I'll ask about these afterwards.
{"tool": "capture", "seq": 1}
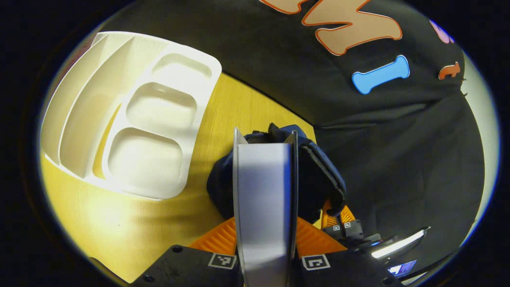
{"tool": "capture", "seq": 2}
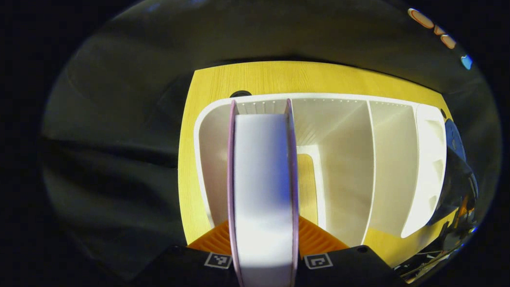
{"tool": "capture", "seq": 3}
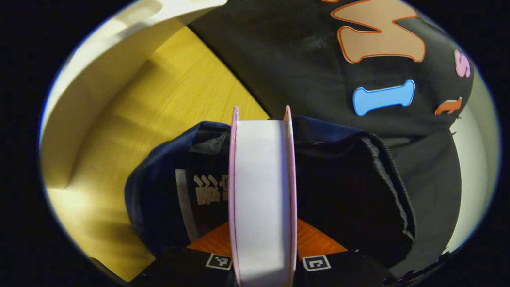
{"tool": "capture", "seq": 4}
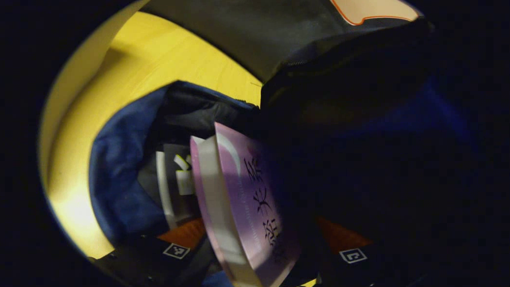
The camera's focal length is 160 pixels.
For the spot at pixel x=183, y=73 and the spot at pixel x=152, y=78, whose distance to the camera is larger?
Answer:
the spot at pixel x=183, y=73
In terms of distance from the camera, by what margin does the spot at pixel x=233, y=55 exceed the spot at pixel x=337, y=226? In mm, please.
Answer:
about 274 millimetres
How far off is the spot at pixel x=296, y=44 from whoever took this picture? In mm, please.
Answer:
about 317 millimetres
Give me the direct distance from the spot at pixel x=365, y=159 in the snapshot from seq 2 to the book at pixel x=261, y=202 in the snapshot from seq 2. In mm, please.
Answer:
about 132 millimetres
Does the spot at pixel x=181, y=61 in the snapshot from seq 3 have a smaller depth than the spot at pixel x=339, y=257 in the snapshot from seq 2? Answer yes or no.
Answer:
no
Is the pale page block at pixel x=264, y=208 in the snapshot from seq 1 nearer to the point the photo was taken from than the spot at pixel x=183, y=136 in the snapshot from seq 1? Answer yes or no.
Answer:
yes
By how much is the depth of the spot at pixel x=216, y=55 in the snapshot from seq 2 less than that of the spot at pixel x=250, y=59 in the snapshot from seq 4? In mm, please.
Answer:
82 millimetres
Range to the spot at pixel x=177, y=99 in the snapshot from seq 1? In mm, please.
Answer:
about 186 millimetres
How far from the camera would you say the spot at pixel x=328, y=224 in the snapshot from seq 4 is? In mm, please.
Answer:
about 104 millimetres
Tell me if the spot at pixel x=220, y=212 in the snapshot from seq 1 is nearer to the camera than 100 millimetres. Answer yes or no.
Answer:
no
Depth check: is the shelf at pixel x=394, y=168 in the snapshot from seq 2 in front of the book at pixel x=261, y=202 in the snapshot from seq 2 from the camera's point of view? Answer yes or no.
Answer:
no
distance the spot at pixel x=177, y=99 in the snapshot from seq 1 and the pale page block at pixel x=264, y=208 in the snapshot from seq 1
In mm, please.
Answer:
about 187 millimetres
